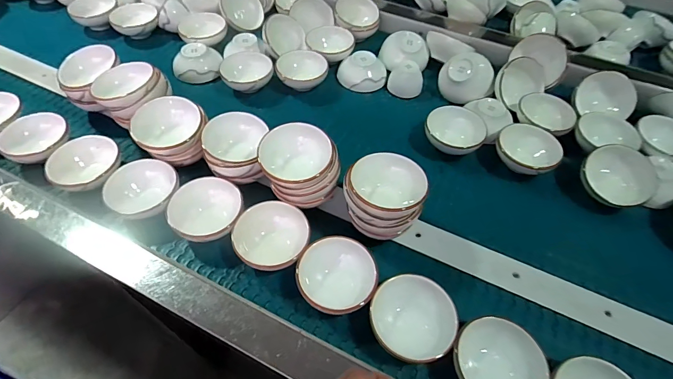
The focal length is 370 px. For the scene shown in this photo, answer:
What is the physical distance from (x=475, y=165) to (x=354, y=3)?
47.9 centimetres

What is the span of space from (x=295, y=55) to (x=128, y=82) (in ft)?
1.062

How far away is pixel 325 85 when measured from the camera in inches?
32.34

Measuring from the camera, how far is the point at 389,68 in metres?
0.843

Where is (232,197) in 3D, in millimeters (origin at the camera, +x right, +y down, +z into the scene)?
(-165, 12, 586)

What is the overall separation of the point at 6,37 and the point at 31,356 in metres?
1.036

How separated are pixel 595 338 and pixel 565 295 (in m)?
0.064

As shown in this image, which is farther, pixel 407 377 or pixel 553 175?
pixel 553 175

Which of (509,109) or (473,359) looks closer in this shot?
(473,359)

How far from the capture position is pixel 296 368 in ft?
1.430

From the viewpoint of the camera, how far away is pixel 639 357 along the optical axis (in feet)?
1.708

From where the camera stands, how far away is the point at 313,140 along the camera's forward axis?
0.571 meters

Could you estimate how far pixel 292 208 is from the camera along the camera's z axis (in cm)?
55.7

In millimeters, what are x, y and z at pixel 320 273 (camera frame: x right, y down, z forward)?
(-23, 122, 536)

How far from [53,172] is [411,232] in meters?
0.579

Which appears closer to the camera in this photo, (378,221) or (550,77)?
(378,221)

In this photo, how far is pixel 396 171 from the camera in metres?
0.530

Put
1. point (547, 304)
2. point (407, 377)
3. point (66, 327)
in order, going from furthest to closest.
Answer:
point (66, 327)
point (547, 304)
point (407, 377)

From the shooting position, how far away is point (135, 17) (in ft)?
2.927

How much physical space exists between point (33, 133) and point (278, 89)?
454 mm

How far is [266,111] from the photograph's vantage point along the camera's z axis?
0.772 meters

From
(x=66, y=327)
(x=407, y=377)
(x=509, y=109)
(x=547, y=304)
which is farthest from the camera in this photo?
(x=66, y=327)

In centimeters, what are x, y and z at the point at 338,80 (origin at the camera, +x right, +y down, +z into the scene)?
(0.5, -24.3, 82.5)
